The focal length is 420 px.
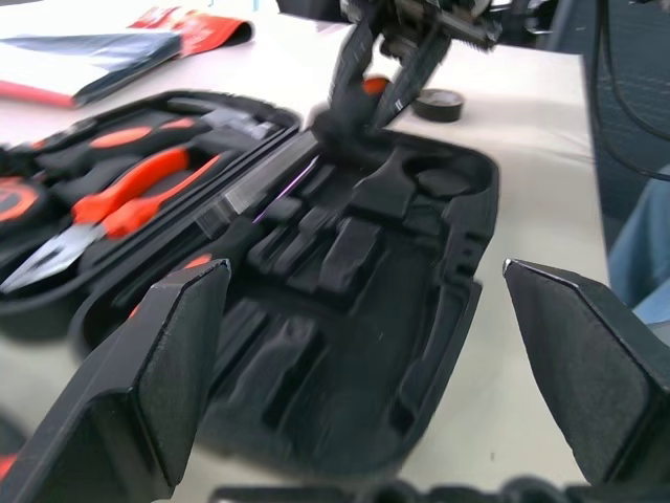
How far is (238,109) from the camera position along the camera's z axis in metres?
0.344

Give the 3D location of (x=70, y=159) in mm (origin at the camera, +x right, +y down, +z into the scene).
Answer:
(-166, -59, 257)

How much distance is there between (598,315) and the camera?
69mm

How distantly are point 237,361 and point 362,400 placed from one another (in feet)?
0.163

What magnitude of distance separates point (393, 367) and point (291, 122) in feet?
0.749

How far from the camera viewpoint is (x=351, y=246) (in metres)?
0.206

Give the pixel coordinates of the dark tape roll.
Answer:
(438, 104)

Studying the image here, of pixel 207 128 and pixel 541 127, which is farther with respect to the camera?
pixel 541 127

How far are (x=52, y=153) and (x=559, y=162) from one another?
0.374 m

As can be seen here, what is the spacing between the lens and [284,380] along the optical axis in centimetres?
14.8

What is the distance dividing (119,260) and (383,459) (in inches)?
5.64

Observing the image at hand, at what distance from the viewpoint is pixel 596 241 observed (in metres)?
0.250

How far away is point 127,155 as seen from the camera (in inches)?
10.64

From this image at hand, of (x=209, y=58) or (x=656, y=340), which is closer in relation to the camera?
(x=656, y=340)

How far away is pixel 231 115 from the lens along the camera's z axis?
13.13 inches

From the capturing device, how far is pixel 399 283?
0.207m

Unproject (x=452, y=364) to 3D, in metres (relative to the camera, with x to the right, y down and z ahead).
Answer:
(0.042, 0.039, 0.147)

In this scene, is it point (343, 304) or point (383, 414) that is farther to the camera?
point (343, 304)
